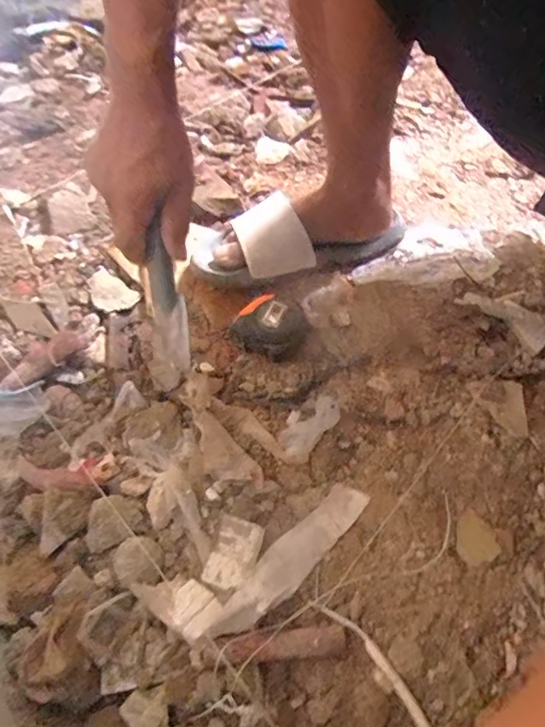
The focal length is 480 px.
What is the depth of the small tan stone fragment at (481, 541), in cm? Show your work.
Edge pixels: (471, 509), (471, 566)
Actual size ≈ 4.8 cm
Size in the image = 566 - 509 = 57 px
Depth = focal length * actual size / size in the image = 480 * 4.8 / 57 = 40.4 cm
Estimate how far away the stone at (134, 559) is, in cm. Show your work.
Edge pixels: (129, 537), (129, 587)
Actual size ≈ 4.0 cm
Size in the image = 587 - 537 = 50 px
Depth = focal length * actual size / size in the image = 480 * 4.0 / 50 = 38.4 cm
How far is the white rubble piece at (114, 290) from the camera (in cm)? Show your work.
Edge pixels: (87, 279), (131, 309)
Actual size ≈ 6.4 cm
Size in the image = sqrt((131 - 87)^2 + (309 - 279)^2) = 53 px
Depth = focal length * actual size / size in the image = 480 * 6.4 / 53 = 58.0 cm
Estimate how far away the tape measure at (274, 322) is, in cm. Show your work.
Edge pixels: (238, 313), (304, 341)
Actual size ≈ 7.7 cm
Size in the image = sqrt((304 - 238)^2 + (341 - 313)^2) = 72 px
Depth = focal length * actual size / size in the image = 480 * 7.7 / 72 = 51.3 cm
